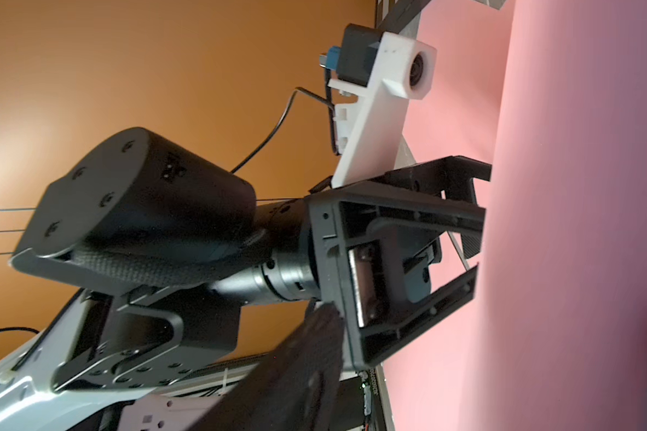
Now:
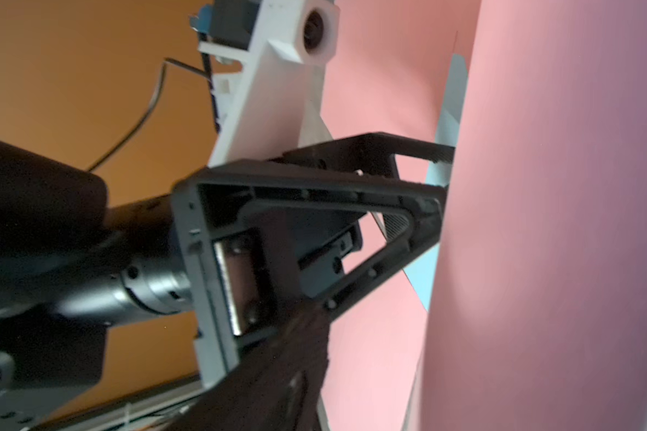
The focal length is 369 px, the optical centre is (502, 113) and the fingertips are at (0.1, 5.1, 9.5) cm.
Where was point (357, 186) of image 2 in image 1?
[455, 212]
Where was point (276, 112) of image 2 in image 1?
[382, 139]
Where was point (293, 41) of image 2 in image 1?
[401, 80]
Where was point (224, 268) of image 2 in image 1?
[354, 271]
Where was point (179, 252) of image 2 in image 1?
[310, 252]
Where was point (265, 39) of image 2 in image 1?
[380, 78]
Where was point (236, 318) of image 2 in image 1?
[361, 313]
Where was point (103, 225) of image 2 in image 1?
[252, 223]
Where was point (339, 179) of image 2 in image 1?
[441, 204]
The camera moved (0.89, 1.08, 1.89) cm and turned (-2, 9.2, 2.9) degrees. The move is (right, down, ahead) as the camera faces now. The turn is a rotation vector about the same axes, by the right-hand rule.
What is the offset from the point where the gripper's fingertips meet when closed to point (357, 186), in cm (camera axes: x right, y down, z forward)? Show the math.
In image 1: (455, 212)
Lens distortion: small
With the camera's turn undone = (455, 212) rotated by (2, -9.2, -2.9) degrees = (399, 205)
Shift in x = 399 − 357 = 42 px
Pixels from centre = 399 − 502 = -103 px
Depth = (focal length × move right − pixels from centre × move ahead) ÷ shift = (369 × 0.89 − (-103) × 1.89) ÷ 42 = (328.41 − (-194.67)) ÷ 42 = 523.08 ÷ 42 = 12.5 cm
Right of the camera ≈ -4.9 cm
Down from the camera ≈ 2.3 cm
From the fingertips = (right, down, depth) − fingertips = (-4.9, 2.3, 12.5) − (0.1, 5.1, 9.5) = (-5.0, -2.8, 3.0) cm
Would the fingertips close on that exact spot? no
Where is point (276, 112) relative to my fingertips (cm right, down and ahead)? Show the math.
In image 1: (382, 139)
Lens distortion: small
With the camera's turn undone = (382, 139) rotated by (2, -9.2, -2.9) degrees = (314, 135)
Shift in x = 314 − 276 = 38 px
Pixels from centre = 314 − 502 = -188 px
Depth = (focal length × move right − pixels from centre × move ahead) ÷ shift = (369 × 0.89 − (-188) × 1.89) ÷ 38 = (328.41 − (-355.32)) ÷ 38 = 683.73 ÷ 38 = 18.0 cm
Right of the camera = (x − centre x) × depth ÷ focal length = (276 − 502) × 18.0 ÷ 369 = -11.0 cm
Down from the camera = (y − centre y) × depth ÷ focal length = (112 − 113) × 18.0 ÷ 369 = 0.0 cm
From the fingertips = (right, down, depth) − fingertips = (-11.0, 0.0, 18.0) − (0.1, 5.1, 9.5) = (-11.1, -5.1, 8.5) cm
Would the fingertips close on that exact spot? no
